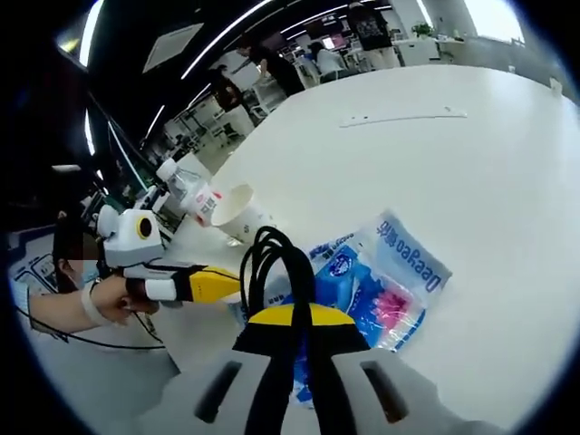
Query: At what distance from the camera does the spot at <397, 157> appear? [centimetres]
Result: 25.6
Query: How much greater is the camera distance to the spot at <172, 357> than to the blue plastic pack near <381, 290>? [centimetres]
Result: 7.6
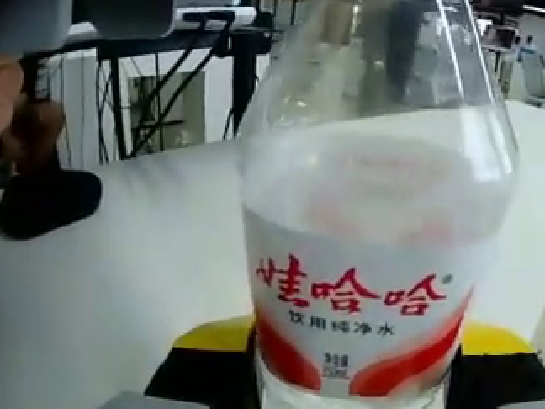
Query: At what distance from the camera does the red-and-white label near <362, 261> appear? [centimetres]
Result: 5.9
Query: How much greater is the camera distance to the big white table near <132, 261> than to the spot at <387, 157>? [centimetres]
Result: 16.4
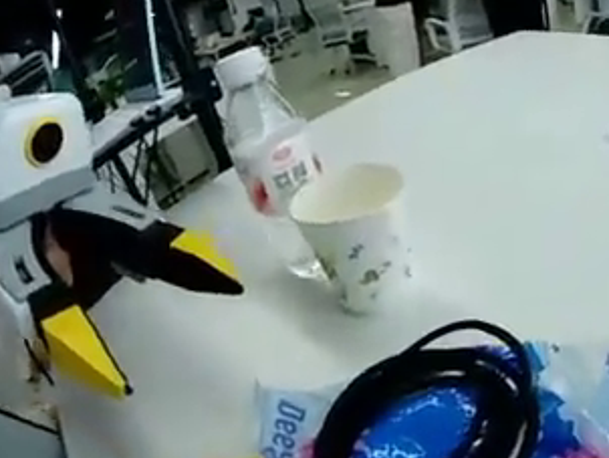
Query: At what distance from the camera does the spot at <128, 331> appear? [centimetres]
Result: 38.2
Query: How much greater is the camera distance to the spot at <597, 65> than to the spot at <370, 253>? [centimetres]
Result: 32.8
